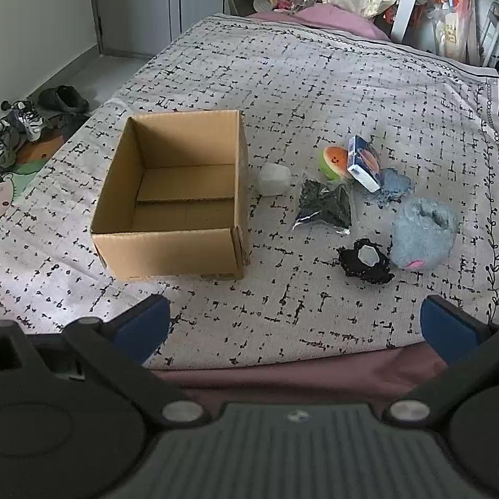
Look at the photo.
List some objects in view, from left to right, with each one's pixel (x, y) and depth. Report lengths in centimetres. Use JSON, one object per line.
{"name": "cardboard box", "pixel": [171, 201], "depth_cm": 49.0}
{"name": "clear bag of black material", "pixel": [331, 204], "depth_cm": 46.4}
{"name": "orange and green toy", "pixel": [333, 160], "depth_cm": 51.8}
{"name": "blue and white box", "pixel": [363, 163], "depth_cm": 49.6}
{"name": "blue-gray cloth", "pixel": [395, 185], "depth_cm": 51.5}
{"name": "blue-gray cloth", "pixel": [424, 230], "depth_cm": 40.7}

